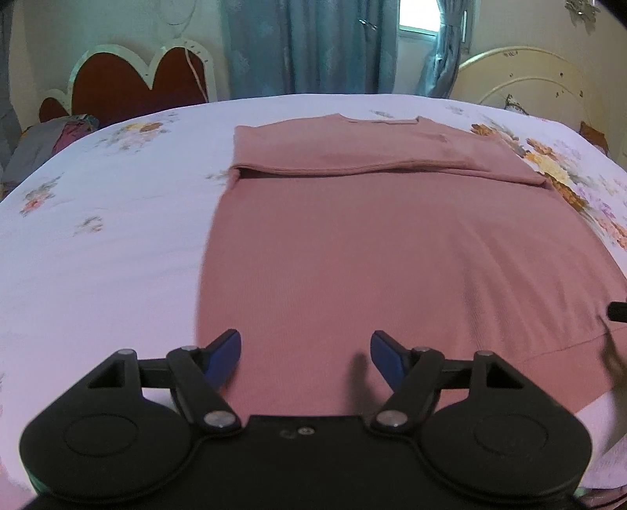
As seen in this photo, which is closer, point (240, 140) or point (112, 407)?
point (112, 407)

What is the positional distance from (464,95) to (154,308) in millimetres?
1760

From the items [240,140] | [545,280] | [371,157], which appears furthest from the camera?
[240,140]

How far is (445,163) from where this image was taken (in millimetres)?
342

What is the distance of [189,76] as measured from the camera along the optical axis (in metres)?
1.210

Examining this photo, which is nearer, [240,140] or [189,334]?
[189,334]

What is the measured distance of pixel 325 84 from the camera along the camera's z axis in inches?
50.37

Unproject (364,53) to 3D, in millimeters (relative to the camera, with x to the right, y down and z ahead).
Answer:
(282, -1011, 1129)

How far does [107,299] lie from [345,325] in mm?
206

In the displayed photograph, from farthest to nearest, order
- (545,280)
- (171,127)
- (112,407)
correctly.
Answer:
(171,127) > (545,280) > (112,407)

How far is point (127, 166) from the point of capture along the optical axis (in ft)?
1.309

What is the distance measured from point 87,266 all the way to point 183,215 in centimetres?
12.3

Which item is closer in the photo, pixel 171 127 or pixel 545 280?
pixel 545 280

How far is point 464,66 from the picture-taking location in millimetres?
1148

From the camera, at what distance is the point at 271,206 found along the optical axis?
0.290 meters

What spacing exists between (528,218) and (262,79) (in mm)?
1377

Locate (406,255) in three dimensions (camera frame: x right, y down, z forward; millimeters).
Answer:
(84, -6, 235)

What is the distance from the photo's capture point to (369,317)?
19.7 cm

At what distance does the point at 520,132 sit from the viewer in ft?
1.719

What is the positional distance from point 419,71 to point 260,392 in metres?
1.685

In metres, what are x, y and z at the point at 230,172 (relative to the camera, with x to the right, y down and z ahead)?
(-0.090, -0.106, 0.326)

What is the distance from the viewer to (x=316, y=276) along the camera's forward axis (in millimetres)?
226

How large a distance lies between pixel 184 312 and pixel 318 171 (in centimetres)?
21.7
